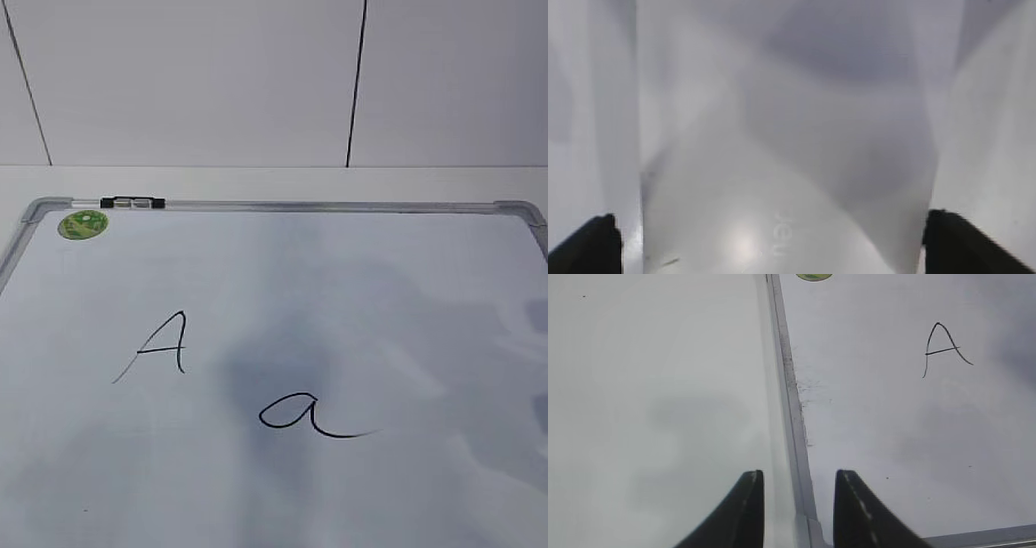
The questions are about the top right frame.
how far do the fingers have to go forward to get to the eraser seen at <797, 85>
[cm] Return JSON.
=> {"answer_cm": 0.6}
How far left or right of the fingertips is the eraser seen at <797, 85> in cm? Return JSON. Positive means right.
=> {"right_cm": 0.5}
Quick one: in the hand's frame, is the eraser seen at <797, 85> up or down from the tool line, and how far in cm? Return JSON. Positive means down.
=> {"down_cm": -3.5}
